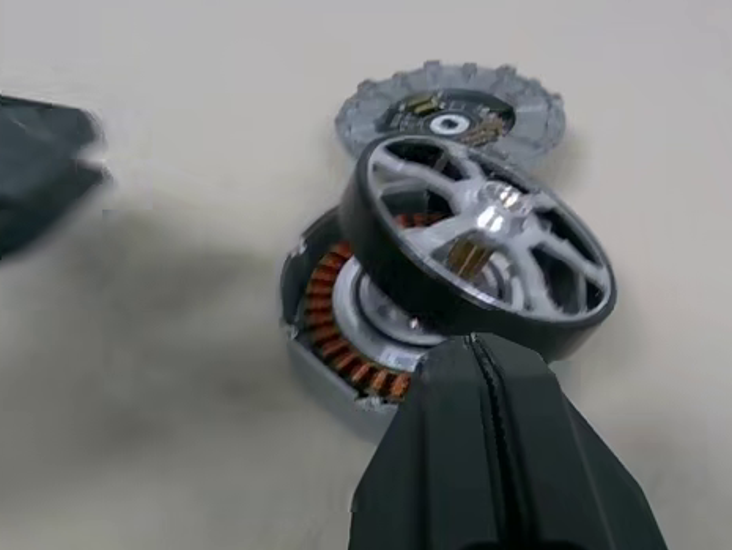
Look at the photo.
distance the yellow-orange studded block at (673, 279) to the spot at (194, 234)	yellow-orange studded block not visible
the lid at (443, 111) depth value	26.3 cm
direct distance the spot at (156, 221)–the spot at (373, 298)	11.0 cm
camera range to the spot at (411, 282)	16.3 cm
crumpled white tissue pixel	crumpled white tissue not found
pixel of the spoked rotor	(482, 243)
